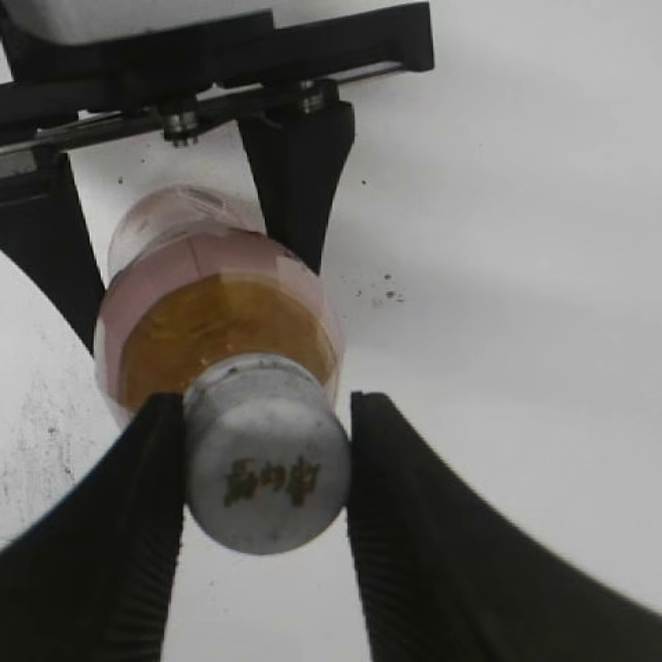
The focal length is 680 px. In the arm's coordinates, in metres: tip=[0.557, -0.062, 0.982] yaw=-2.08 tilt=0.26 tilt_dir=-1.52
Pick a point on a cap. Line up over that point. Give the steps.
Cap: pixel (269, 473)
Going straight down, the gripper lands at: (270, 447)
Gap right in the image ≈ -0.002 m
Gap up in the image ≈ -0.001 m
Image right, in the arm's axes = (cos(yaw), sin(yaw)) = (cos(-2.08), sin(-2.08)) = (-0.487, -0.873)
Image up, in the arm's axes = (-sin(yaw), cos(yaw)) = (0.873, -0.487)
Move = gap right · image right + gap up · image up = -0.002 · (-0.487, -0.873) + (-0.001) · (0.873, -0.487) = (0.000, 0.002) m
New position = tip + move = (0.557, -0.062) + (0.000, 0.002) = (0.557, -0.060) m
Length of the move = √(0.000² + 0.002²) = 0.002 m
Already lined up (within 0.02 m)? 0.002 < 0.02, so yes
